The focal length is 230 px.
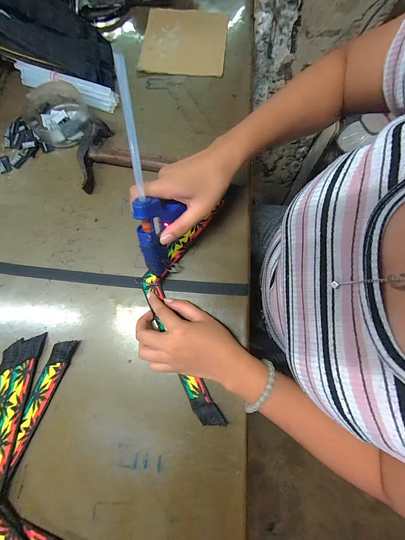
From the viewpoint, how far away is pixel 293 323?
0.720 feet

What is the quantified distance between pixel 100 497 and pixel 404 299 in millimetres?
377

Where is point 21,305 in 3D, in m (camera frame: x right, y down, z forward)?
(-0.261, 0.051, 0.330)

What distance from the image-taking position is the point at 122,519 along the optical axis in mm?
264

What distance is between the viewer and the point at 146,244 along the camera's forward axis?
26.1 centimetres

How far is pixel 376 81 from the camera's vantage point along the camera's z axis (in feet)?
0.85

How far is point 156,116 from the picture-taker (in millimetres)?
405

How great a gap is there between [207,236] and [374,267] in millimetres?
223

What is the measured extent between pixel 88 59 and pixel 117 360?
51.7 cm

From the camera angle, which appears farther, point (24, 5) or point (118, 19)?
point (118, 19)

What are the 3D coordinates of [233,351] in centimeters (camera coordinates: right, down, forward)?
(3.6, 9.5, 26.8)

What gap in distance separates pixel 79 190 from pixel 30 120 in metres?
0.17

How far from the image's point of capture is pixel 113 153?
1.188 ft

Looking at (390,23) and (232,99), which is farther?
(232,99)

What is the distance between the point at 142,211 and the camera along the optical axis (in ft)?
0.78

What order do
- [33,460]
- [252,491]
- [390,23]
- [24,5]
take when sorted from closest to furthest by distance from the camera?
[390,23], [33,460], [24,5], [252,491]

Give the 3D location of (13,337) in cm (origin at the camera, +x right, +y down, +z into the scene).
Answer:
(-26.4, 9.4, 31.9)

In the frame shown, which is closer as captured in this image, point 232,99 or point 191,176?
point 191,176

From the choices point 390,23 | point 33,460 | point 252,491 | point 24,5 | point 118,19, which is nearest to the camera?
point 390,23

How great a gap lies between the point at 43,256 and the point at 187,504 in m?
0.38

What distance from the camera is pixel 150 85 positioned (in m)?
0.42

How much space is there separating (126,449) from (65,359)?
0.14 m

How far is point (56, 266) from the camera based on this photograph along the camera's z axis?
13.49 inches
